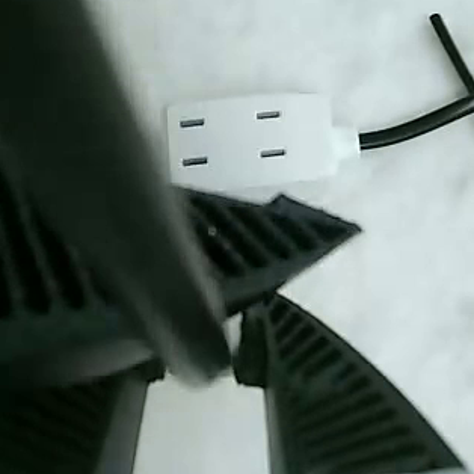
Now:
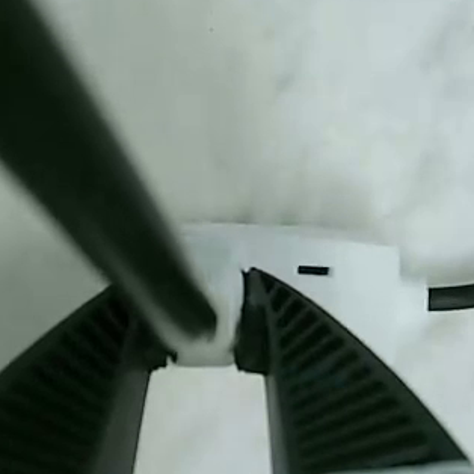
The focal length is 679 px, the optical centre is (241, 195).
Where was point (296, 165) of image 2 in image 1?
[254, 75]
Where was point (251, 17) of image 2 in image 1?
out of view
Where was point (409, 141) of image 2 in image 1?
[334, 46]
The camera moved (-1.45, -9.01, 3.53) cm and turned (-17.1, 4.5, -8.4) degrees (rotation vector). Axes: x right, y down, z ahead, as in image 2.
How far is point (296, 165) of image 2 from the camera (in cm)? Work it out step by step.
Same point in image 1: (254, 75)
Lens distortion: small
Corrected for the turn = (254, 75) rotated by (17.1, -4.5, 8.4) degrees = (234, -153)
Disparity in y = -153 - 165 = -318 px
Pixels from centre = -153 - 195 = -348 px
Depth = (focal length * move down - pixels from centre * move ahead) / disparity = (679 * (-9.01) - (-348) * 3.53) / (-318) = (-6117.79 - (-1228.44)) / (-318) = -4889.35 / (-318) = 15.4 cm
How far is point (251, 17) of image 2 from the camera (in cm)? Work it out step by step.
Same point in image 1: out of view, so can't triangulate
Depth by eye: about 15.7 cm
